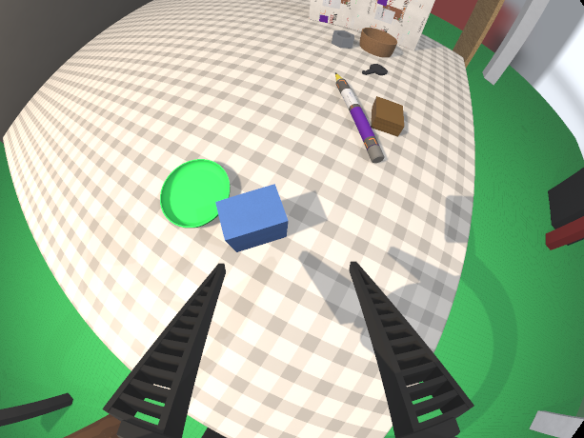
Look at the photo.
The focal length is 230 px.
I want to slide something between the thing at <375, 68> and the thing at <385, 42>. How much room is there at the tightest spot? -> about 3 centimetres
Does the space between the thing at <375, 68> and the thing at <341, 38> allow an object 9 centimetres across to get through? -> no
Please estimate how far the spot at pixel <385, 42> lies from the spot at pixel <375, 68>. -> about 10 centimetres
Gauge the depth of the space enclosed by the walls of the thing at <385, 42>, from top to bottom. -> about 2 centimetres
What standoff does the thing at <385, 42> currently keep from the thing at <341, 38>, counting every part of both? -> about 1 centimetre
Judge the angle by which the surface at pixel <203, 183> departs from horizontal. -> about 0 deg
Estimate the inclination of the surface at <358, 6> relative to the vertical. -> about 0 deg
